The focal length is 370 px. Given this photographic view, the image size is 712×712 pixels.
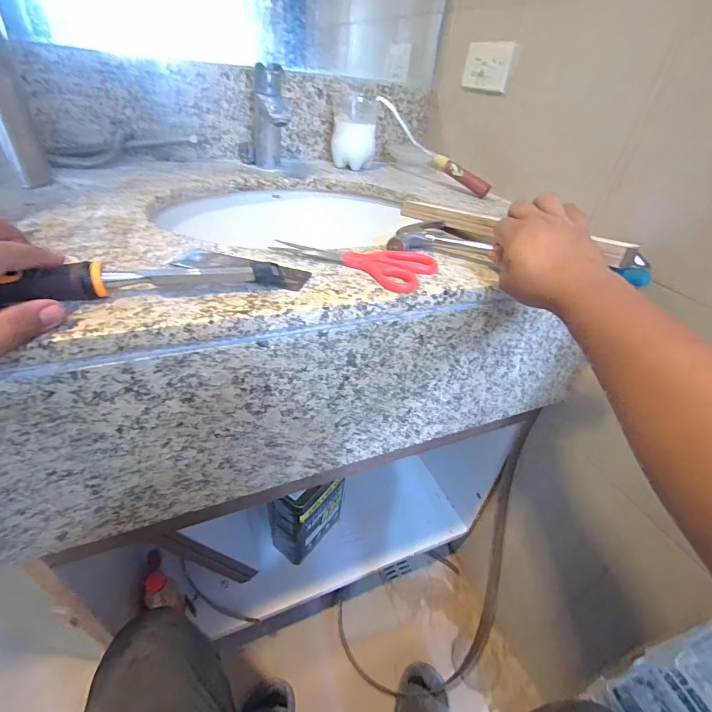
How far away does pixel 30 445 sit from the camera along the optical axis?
0.989 feet

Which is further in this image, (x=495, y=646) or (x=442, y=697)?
(x=495, y=646)

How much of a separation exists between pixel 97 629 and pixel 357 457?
445mm

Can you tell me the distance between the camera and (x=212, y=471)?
40.3cm

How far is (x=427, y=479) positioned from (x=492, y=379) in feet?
2.027

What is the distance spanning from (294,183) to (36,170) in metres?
0.375

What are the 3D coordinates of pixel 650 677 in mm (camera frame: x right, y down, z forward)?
(359, 391, 455)

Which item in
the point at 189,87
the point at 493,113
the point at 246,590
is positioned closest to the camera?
the point at 189,87

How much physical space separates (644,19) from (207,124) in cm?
67.8

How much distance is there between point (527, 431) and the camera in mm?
735

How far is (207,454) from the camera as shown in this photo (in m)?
0.386

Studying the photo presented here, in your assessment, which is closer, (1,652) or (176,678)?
(176,678)

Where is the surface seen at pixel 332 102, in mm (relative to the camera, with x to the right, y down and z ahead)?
(-48, -511, 754)

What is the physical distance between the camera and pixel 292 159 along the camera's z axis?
0.792 metres

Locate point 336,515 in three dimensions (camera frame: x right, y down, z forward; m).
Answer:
(-0.047, 0.391, 0.915)

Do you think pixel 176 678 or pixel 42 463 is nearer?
pixel 42 463

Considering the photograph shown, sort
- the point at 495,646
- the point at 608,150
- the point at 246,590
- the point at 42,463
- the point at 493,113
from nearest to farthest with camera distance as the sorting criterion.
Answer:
the point at 42,463, the point at 608,150, the point at 493,113, the point at 246,590, the point at 495,646

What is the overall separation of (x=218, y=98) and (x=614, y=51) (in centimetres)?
63.0

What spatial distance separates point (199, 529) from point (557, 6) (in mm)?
1156

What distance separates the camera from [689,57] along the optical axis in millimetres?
429

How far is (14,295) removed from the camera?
27.1 cm

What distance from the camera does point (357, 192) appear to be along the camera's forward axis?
70.7 cm

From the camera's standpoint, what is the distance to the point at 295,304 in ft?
1.079
